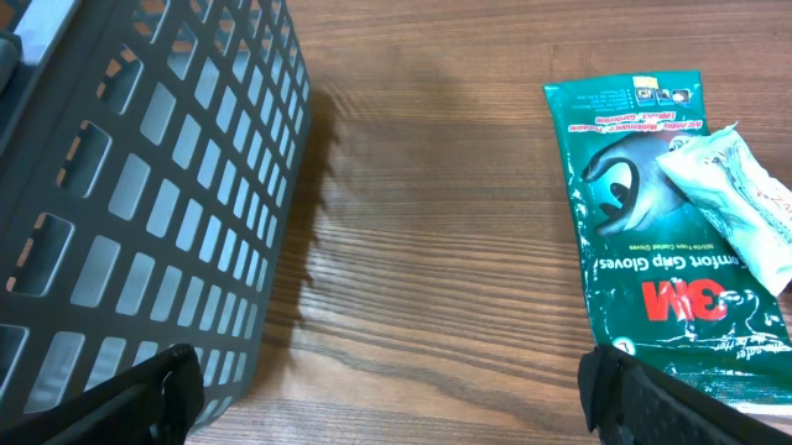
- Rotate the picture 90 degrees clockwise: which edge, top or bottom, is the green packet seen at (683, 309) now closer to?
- Bottom.
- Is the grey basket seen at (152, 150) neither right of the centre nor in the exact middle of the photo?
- Yes.
